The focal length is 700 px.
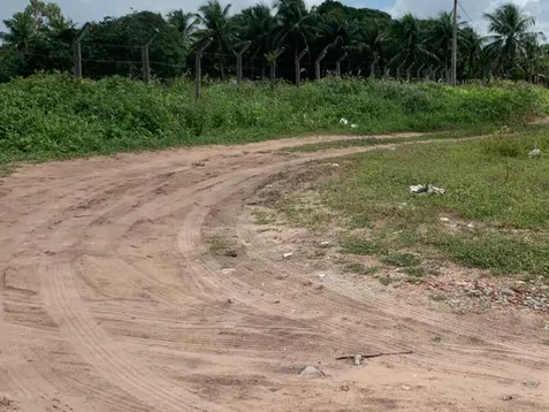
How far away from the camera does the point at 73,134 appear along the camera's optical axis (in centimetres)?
1367

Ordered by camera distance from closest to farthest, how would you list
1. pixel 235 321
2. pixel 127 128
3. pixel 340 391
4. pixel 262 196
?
pixel 340 391, pixel 235 321, pixel 262 196, pixel 127 128

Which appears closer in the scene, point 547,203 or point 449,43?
point 547,203

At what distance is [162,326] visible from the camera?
472 centimetres

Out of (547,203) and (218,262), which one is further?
(547,203)

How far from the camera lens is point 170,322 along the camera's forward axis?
15.7 feet

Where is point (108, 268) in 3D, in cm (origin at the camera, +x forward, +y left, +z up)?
(607, 138, -52)

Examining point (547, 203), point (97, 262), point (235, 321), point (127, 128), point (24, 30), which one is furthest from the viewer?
point (24, 30)

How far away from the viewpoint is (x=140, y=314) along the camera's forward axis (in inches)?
195

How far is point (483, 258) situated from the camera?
574 cm

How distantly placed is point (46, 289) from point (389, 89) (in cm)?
2220

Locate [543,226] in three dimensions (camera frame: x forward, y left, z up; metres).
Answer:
(6.69, -2.64, -0.20)

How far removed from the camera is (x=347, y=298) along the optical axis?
5142 millimetres

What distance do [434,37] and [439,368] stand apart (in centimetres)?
5712

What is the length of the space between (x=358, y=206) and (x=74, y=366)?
14.6ft

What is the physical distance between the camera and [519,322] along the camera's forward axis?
14.9ft

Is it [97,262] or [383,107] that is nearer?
[97,262]

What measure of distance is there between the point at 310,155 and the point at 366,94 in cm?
1155

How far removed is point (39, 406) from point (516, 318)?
2963 millimetres

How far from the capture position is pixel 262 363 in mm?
4082

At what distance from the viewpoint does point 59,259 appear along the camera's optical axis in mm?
6329

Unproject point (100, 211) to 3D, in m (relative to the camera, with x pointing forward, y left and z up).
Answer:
(8.38, 2.01, -0.05)

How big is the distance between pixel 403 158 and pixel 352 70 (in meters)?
47.3
